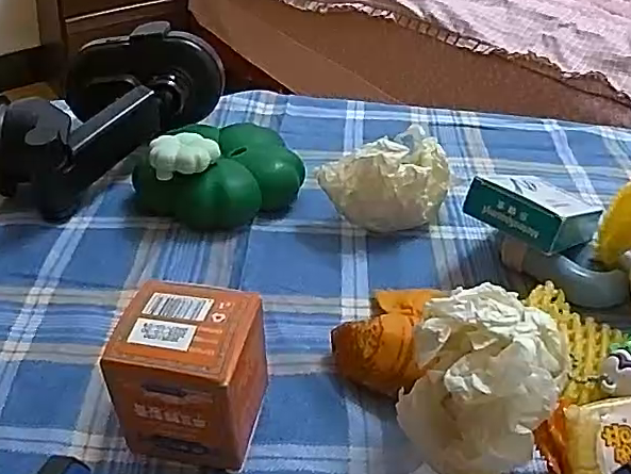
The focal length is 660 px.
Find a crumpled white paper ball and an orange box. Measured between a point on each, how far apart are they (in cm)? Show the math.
Crumpled white paper ball: at (486, 385), depth ≈ 18.9 cm
Orange box: at (184, 376), depth ≈ 19.5 cm
Offset across the image ≈ 9.1 cm
Depth offset = 19.5 − 18.9 = 0.6 cm
Straight-line distance = √(offset across the image² + depth offset²) = √(9.1² + 0.6²) = 9.1 cm
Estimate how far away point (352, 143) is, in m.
0.435
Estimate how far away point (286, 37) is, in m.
1.437
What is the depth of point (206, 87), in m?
0.407
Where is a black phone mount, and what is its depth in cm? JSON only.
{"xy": [92, 131], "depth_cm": 33.6}
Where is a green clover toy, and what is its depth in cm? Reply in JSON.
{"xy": [218, 172], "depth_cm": 33.4}
